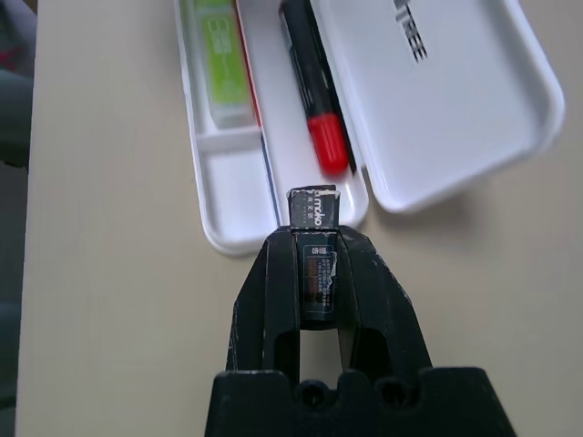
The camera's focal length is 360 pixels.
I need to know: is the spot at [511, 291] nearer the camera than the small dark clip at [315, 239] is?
no
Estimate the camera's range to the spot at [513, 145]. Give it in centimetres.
around 14 centimetres
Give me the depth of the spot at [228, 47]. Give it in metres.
around 0.21 metres
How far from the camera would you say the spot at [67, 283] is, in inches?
around 7 inches
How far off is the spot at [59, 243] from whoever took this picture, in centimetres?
around 18 centimetres
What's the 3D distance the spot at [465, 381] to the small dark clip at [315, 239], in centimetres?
around 6 centimetres
